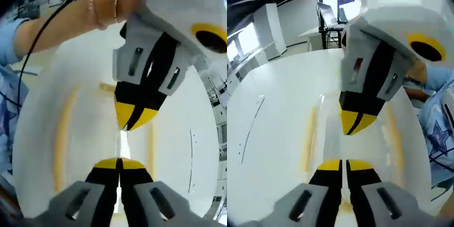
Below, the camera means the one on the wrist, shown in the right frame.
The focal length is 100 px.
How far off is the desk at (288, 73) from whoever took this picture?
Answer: 42.6 centimeters
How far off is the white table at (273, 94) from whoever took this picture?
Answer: 34.2 centimeters
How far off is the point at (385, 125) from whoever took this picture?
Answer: 23.2 centimeters
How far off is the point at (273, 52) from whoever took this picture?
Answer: 273.7 centimeters
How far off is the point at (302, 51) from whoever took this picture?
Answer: 276.2 centimeters
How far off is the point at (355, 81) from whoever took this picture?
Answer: 9.1 centimeters
